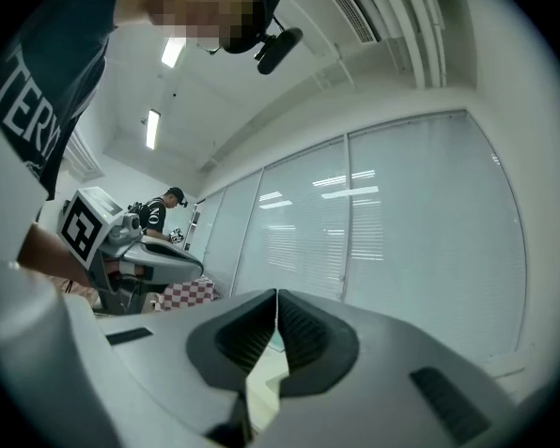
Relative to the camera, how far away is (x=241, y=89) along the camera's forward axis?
1.522 m

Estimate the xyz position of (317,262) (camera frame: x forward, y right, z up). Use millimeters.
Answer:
(930, 250, -262)

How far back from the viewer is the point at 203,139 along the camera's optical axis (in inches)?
102.16

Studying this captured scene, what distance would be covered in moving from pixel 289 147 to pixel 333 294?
1.555 m

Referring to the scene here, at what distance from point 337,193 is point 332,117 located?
971 millimetres

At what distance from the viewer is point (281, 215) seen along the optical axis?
1304 millimetres

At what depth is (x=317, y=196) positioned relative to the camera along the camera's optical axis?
1.106 meters

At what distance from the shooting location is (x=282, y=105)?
1.844 meters

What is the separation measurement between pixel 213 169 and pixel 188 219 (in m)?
1.586

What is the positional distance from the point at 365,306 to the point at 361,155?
1042mm

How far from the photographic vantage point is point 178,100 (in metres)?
1.613

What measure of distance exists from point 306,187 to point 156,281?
121.1 cm

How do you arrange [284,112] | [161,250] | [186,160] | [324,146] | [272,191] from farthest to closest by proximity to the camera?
[186,160]
[284,112]
[272,191]
[324,146]
[161,250]

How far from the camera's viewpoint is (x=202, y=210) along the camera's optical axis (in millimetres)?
3164

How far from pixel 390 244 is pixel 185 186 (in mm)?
4577

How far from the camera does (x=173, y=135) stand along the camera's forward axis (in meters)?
2.406

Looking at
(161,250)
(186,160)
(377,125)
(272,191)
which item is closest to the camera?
(161,250)

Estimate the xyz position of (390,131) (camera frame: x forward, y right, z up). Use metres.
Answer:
(0.824, 0.874, 0.715)

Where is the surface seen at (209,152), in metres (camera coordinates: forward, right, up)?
(3.038, -1.750, 1.750)

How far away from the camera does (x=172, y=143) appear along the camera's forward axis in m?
2.648

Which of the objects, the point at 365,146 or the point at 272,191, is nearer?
the point at 365,146

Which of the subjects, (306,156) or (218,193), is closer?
(306,156)

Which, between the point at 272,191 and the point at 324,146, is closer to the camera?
the point at 324,146
